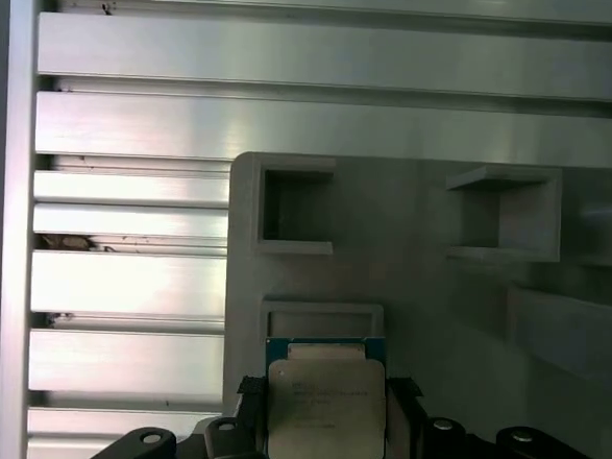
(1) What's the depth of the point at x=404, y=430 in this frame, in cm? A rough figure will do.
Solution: Roughly 12 cm.
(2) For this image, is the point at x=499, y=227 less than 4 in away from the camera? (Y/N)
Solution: N
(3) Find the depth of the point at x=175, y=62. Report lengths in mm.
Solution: I'd say 208 mm.
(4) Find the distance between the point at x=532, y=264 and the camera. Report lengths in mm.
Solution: 209 mm.
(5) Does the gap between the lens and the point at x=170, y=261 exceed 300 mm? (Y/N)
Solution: N
